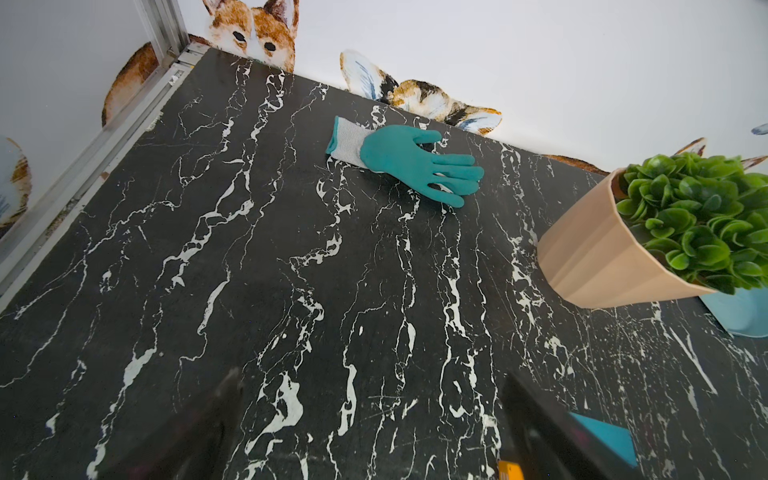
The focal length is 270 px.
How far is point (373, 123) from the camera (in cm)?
42.1
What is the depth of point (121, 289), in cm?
23.9
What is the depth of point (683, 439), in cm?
30.2
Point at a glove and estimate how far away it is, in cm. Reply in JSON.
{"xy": [390, 154], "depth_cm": 36.2}
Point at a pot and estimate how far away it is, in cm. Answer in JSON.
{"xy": [601, 271], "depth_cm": 28.3}
